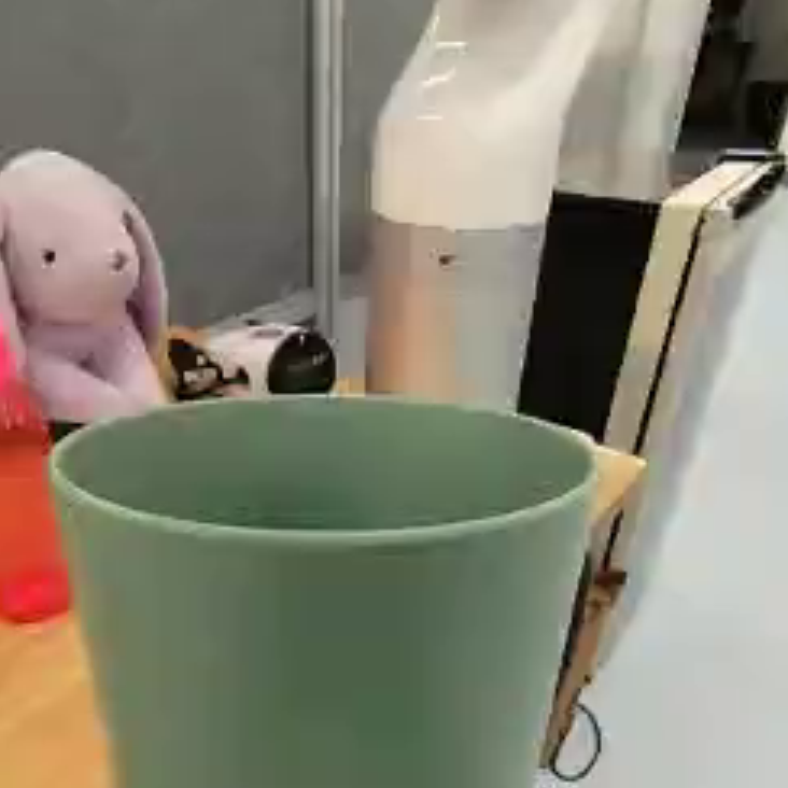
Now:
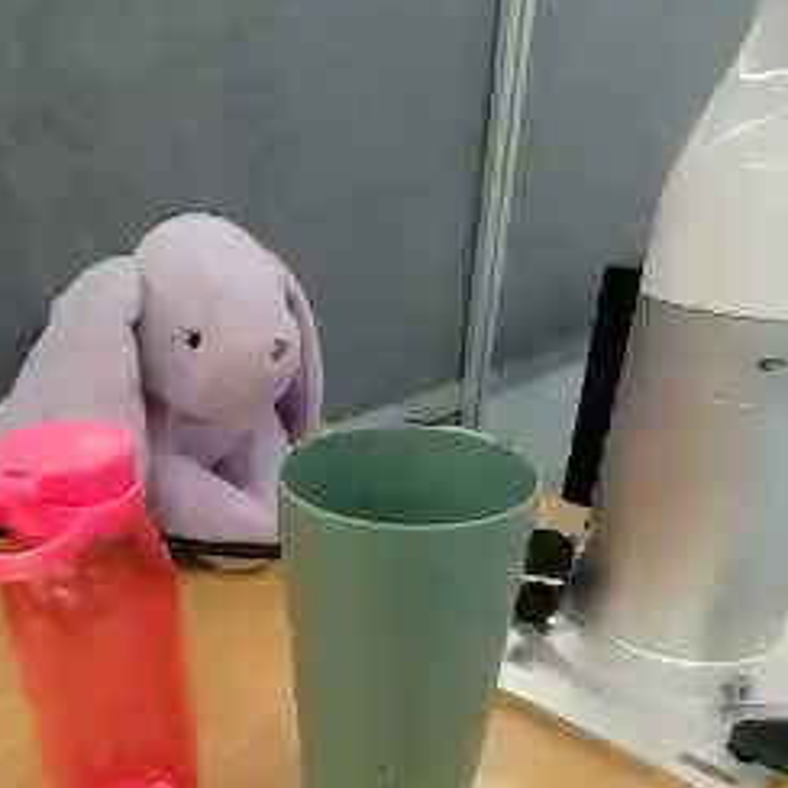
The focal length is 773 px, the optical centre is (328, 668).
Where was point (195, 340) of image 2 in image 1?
[50, 257]
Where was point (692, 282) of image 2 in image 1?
[391, 202]
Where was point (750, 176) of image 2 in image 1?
[421, 124]
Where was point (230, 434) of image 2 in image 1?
[90, 335]
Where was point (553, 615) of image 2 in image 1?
hidden
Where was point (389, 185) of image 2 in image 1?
[223, 108]
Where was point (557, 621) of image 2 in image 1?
hidden
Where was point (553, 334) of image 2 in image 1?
hidden
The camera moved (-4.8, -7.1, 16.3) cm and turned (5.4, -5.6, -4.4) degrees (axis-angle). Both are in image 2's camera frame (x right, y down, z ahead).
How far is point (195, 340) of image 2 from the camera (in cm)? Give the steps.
Match in image 1: (50, 257)
Lens distortion: small
With the camera's turn undone = (50, 257) rotated by (-5.4, 5.6, 4.4) degrees = (170, 340)
Disparity in x = 170 − 195 = -25 px
Pixels from centre = 170 − 328 = -158 px
Depth = (focal length × move right − pixels from centre × move ahead) ÷ disparity = (773 × (-4.8) − (-158) × 16.3) ÷ (-25) = (-3710.4 − (-2575.4)) ÷ (-25) = -1135 ÷ (-25) = 45.4 cm
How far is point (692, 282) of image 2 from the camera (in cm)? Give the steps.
Match in image 1: (391, 202)
Lens distortion: small
With the camera's turn undone = (391, 202) rotated by (-5.4, 5.6, 4.4) degrees = (495, 299)
Disparity in x = 495 − 692 = -197 px
Pixels from centre = 495 − 328 = 167 px
Depth = (focal length × move right − pixels from centre × move ahead) ÷ disparity = (773 × (-4.8) − 167 × 16.3) ÷ (-197) = (-3710.4 − 2722.1) ÷ (-197) = -6432.5 ÷ (-197) = 32.7 cm
